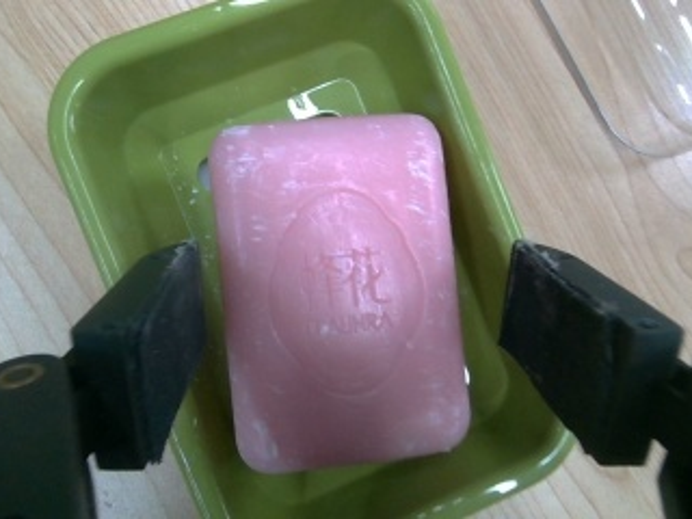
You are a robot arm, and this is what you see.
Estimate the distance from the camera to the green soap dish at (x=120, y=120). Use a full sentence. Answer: The z-distance from the camera to the green soap dish at (x=120, y=120) is 4.2 inches.
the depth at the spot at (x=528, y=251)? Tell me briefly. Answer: The spot at (x=528, y=251) sits 3.5 inches from the camera.
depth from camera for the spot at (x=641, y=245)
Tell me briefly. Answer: The spot at (x=641, y=245) is at a depth of 5.9 inches.
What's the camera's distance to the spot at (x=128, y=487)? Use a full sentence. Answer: In camera coordinates, the spot at (x=128, y=487) has a depth of 5.0 inches.
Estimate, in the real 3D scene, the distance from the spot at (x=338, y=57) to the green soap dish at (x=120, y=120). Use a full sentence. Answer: The 3D distance between the spot at (x=338, y=57) and the green soap dish at (x=120, y=120) comes to 2.2 inches.
